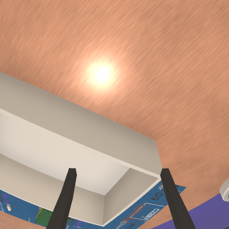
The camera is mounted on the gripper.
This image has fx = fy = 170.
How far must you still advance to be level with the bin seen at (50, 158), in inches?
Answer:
3.4in
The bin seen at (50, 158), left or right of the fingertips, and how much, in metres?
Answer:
0.102m left
